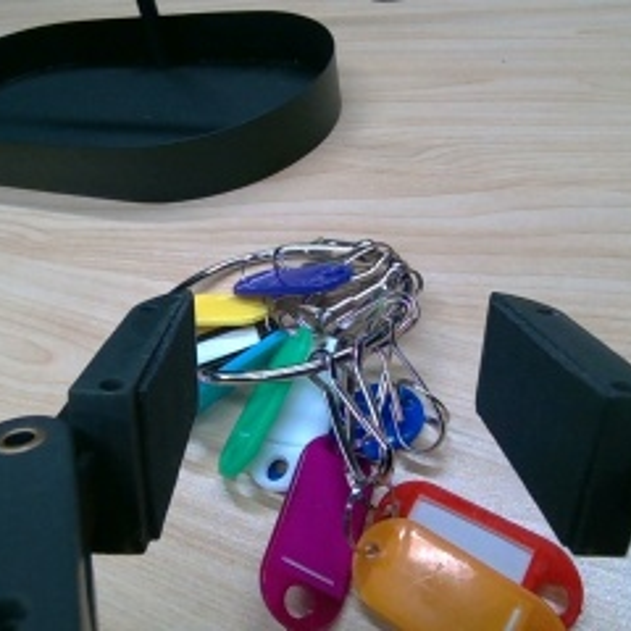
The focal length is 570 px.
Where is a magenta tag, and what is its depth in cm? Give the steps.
Pixel: (308, 558)
Edges: (274, 532), (345, 532)
Apparent size = 345 - 274 = 71 px
Real size ≈ 1.7 cm
Distance from the camera = focal length · real size / apparent size = 570 · 1.7 / 71 = 13.6 cm
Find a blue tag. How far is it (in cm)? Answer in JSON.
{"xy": [311, 280], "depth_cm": 19.1}
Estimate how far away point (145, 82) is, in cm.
37.6
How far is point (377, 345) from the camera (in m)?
0.159
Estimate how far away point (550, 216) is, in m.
0.216
